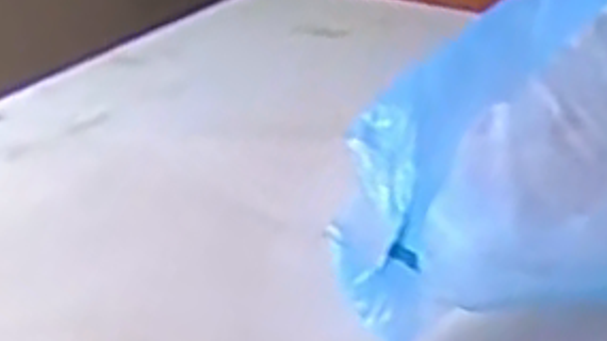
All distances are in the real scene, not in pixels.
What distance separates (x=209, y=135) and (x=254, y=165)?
0.249ft

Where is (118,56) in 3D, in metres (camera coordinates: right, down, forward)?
(-0.170, -0.105, 1.213)

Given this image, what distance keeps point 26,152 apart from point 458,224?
42.4 cm

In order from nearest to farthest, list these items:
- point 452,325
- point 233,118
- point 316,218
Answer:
1. point 452,325
2. point 316,218
3. point 233,118

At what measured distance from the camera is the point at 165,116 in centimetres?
108.4

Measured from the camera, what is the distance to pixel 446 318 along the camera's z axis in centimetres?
75.4

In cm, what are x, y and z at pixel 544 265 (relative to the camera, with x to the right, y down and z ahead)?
(15.0, 5.9, 79.9)

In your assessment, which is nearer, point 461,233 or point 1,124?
point 461,233

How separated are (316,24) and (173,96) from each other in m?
0.168

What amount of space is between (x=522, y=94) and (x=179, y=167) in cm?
30.4

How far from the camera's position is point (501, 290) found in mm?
782

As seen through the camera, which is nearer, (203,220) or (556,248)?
(556,248)

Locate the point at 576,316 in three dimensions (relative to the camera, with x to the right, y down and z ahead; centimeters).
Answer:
(16.1, 8.6, 75.2)

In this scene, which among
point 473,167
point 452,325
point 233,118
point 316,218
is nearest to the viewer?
point 452,325

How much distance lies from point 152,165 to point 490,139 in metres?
0.303

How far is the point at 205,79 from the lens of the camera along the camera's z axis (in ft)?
3.728

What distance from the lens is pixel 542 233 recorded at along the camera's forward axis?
0.810m

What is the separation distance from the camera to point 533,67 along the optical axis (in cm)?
84.2

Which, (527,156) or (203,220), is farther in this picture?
(203,220)

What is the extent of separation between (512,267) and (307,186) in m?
0.206

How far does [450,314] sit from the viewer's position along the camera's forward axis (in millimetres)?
755

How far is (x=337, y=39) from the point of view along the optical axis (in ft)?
3.683

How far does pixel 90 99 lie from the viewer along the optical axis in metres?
1.160
